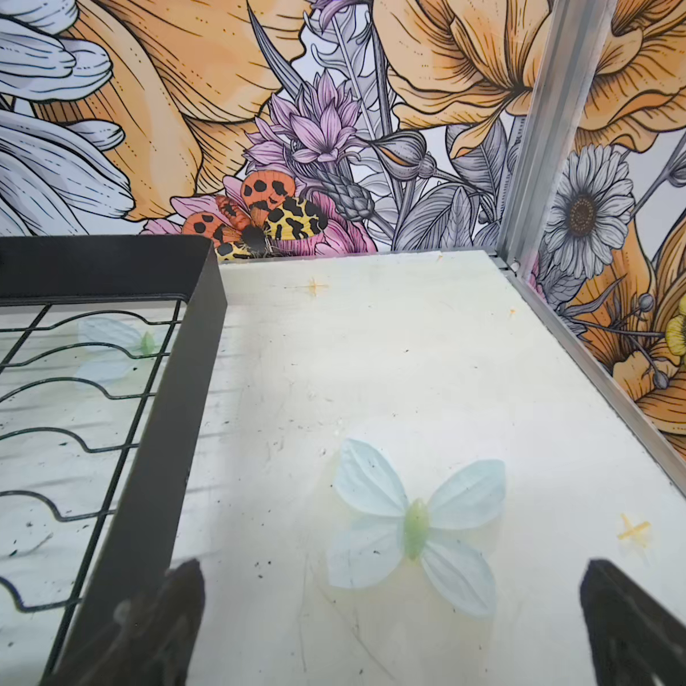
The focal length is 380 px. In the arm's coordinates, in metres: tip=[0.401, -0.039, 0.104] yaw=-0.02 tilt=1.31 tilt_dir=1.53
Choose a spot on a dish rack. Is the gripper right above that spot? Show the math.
Dish rack: at (22, 465)
Spot straight below the gripper: (377, 682)
Error right in the picture ~ -0.199 m
Error up in the picture ~ 0.090 m
Picture right, in the arm's axes = (cos(yaw), sin(yaw)) = (cos(-0.02), sin(-0.02)) = (1.000, -0.020)
Picture up, in the arm's axes = (-sin(yaw), cos(yaw)) = (0.020, 1.000)
Move = error right * picture right + error up * picture up = -0.199 * (1.000, -0.020) + 0.090 * (0.020, 1.000) = (-0.197, 0.094) m
Goal = tip + move = (0.401, -0.039) + (-0.197, 0.094) = (0.204, 0.055) m
Distance to move = sqrt((-0.197)**2 + 0.094**2) = 0.218 m
Lined up (within 0.02 m)? 0.218 >= 0.02, so no
